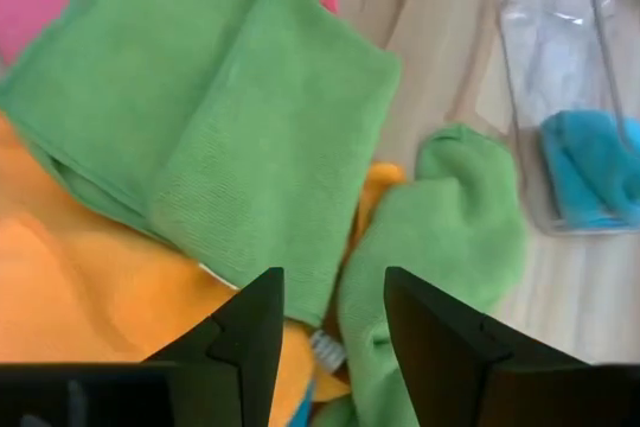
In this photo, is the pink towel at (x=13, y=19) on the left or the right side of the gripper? left
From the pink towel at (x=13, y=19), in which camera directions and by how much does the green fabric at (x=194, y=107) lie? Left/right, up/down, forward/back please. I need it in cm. 9.1 to the right, 4.2 down, 1.4 forward
